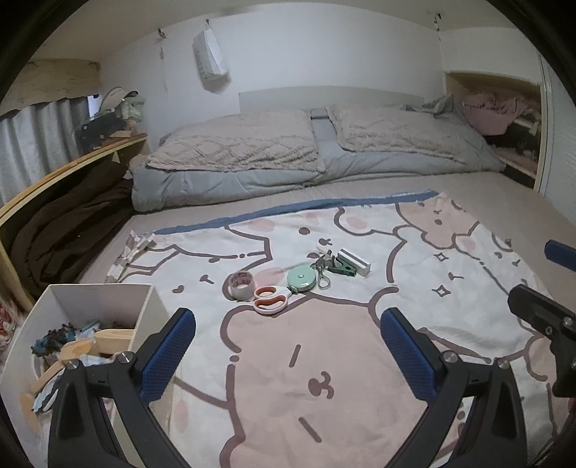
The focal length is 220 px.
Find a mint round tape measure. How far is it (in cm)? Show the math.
Location: (301, 279)
Edge pixels: (286, 281), (316, 277)
Size in pixels = √((316 − 286)² + (281 − 277)²) = 30 px
Actual size ≈ 5.2 cm
Depth = focal length × actual size ÷ size in pixels = 220 × 5.2 ÷ 30 = 38.1 cm
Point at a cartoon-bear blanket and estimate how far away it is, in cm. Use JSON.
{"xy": [324, 360], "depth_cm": 25.0}
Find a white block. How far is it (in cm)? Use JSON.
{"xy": [354, 262], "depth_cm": 37.8}
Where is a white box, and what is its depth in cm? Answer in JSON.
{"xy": [151, 306], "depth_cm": 22.6}
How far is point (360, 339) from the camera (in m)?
0.267
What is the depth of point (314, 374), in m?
0.236
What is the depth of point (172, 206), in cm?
74.8
